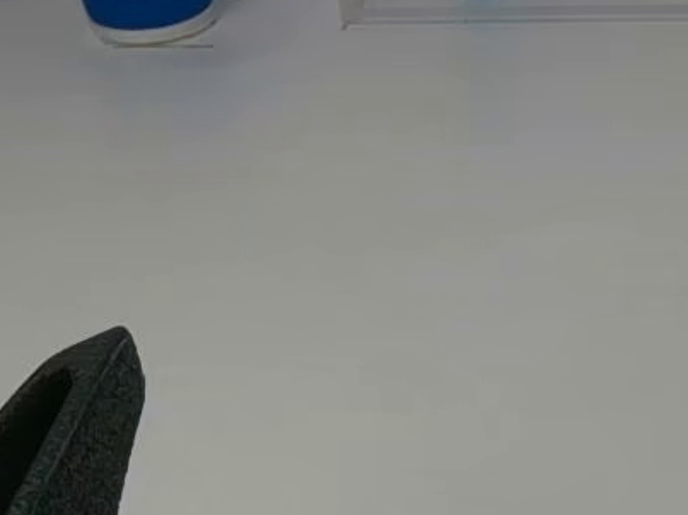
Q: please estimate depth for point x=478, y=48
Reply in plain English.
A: 0.512 m from the camera.
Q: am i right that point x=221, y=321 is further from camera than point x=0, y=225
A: No
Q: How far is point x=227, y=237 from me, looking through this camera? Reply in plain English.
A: Looks like 0.400 m.
